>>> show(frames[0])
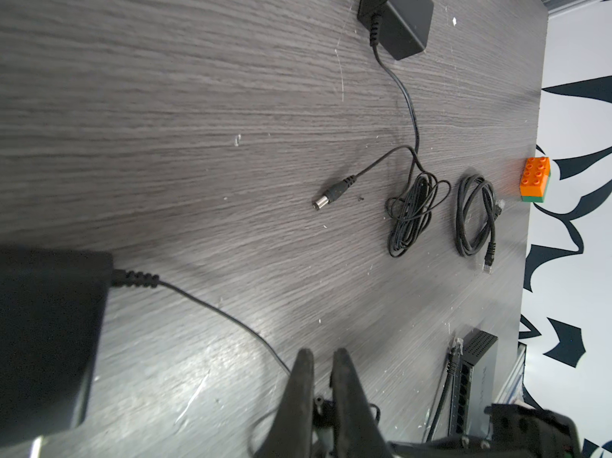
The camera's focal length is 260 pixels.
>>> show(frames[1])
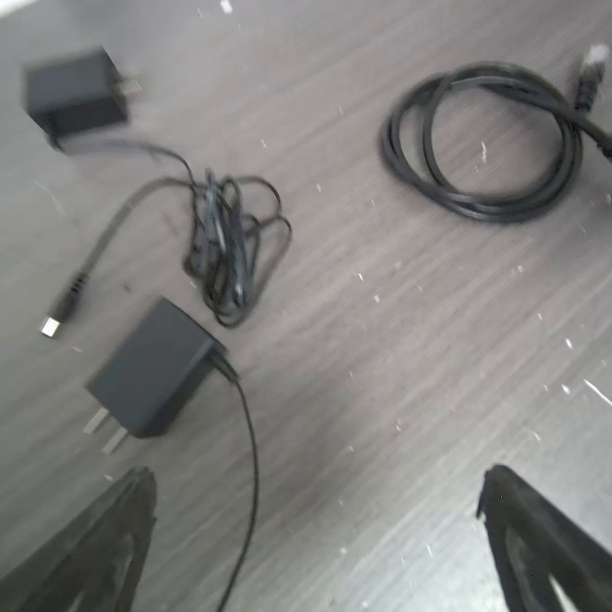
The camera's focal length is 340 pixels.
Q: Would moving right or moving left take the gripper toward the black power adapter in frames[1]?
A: left
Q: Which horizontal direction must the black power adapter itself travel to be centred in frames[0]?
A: left
